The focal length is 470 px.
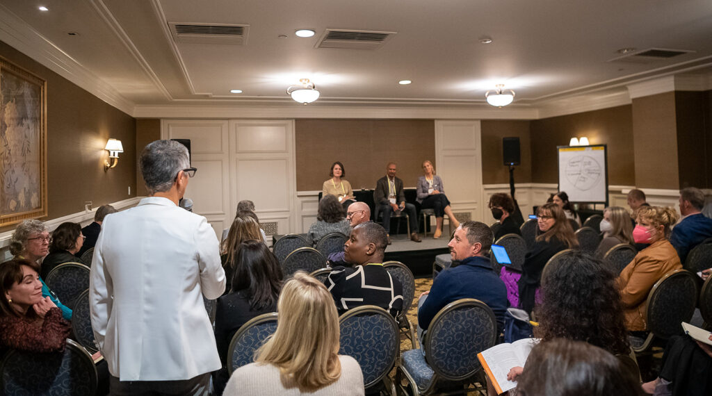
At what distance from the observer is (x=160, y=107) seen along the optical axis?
912cm

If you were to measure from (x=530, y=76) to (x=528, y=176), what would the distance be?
455 centimetres

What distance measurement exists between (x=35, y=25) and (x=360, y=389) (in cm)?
472

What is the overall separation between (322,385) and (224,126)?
891 centimetres

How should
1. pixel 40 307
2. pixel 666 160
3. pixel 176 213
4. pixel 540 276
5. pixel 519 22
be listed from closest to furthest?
pixel 176 213 → pixel 40 307 → pixel 540 276 → pixel 519 22 → pixel 666 160

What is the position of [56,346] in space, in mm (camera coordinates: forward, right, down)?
(1925, -1238, 614)

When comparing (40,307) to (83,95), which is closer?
(40,307)

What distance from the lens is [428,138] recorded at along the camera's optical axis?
10.7 m

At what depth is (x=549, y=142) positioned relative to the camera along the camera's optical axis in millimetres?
10828

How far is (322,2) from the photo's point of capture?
4066 millimetres

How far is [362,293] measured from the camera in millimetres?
2566

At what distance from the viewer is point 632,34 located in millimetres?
5242

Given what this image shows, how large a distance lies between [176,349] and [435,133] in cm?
959

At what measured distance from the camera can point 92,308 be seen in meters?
1.74

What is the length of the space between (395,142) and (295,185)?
2.43 metres

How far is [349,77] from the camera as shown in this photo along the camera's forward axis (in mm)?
7176

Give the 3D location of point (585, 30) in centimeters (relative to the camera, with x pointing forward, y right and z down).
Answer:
(504, 248, -182)

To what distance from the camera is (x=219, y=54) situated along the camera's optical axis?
5.66m

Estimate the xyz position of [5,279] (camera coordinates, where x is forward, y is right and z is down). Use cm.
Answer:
(219, -165, 38)

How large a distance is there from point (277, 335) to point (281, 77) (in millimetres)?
6100

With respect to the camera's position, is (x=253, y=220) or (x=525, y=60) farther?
(x=525, y=60)

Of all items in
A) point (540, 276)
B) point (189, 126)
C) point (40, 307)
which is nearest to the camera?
point (40, 307)

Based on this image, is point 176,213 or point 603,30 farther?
point 603,30
